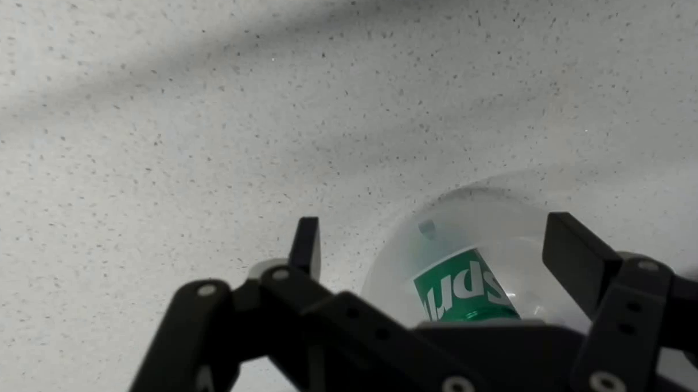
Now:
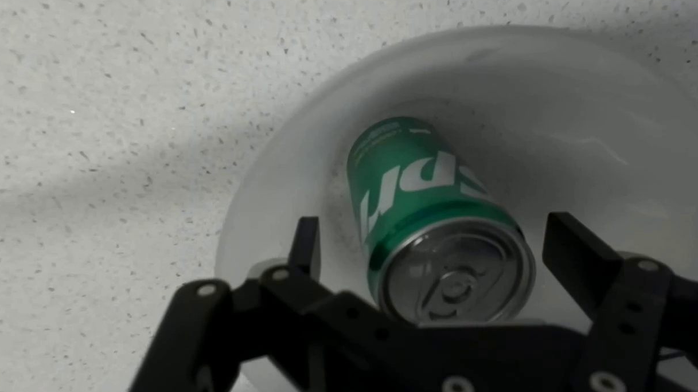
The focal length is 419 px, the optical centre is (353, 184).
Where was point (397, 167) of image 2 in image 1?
[449, 276]
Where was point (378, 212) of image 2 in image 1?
[443, 308]
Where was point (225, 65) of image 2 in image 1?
[332, 204]
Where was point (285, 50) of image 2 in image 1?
[370, 193]
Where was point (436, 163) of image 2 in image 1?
[471, 274]
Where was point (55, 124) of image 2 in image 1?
[225, 246]
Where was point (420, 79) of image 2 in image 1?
[450, 199]
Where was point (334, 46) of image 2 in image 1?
[399, 187]
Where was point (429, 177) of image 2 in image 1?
[470, 288]
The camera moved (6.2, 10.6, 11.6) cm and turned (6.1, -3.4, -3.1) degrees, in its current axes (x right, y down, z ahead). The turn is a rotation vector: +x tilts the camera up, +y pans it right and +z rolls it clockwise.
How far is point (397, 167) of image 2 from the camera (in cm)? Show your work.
Match in image 1: (449, 276)
Lens distortion: small
Without the rotation = (449, 276) rotated by (-6.1, 3.4, 3.1) degrees = (472, 332)
Parallax in y = 332 − 167 = 165 px
Pixels from centre = 332 − 184 = 148 px
Depth = (focal length × move down − pixels from centre × move ahead) ÷ parallax = (419 × 10.6 − 148 × 11.6) ÷ 165 = (4441.4 − 1716.8) ÷ 165 = 2724.6 ÷ 165 = 16.5 cm
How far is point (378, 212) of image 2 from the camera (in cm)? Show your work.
Match in image 1: (443, 308)
Lens distortion: small
Without the rotation = (443, 308) rotated by (-6.1, 3.4, 3.1) degrees = (465, 366)
Parallax in y = 366 − 212 = 154 px
Pixels from centre = 366 − 184 = 182 px
Depth = (focal length × move down − pixels from centre × move ahead) ÷ parallax = (419 × 10.6 − 182 × 11.6) ÷ 154 = (4441.4 − 2111.2) ÷ 154 = 2330.2 ÷ 154 = 15.1 cm
